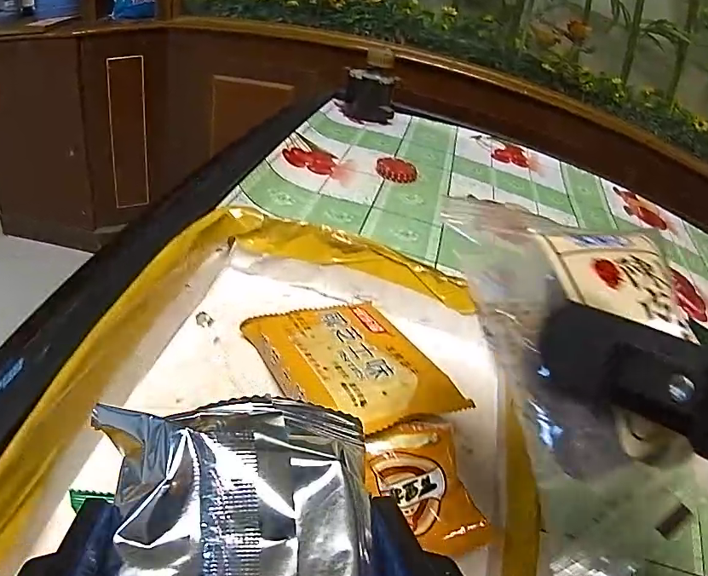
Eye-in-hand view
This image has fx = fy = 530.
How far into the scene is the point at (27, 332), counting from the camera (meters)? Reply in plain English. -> The point at (27, 332) is at a depth of 0.250 m.
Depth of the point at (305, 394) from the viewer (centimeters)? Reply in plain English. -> Relative to the camera, the point at (305, 394) sits at a depth of 21.4 cm.
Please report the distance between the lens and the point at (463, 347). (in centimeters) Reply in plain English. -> The point at (463, 347) is at a depth of 30.5 cm.
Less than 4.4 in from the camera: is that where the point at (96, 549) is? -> yes
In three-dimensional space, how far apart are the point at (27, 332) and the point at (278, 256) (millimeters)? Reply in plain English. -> The direct distance between the point at (27, 332) and the point at (278, 256) works out to 151 mm.
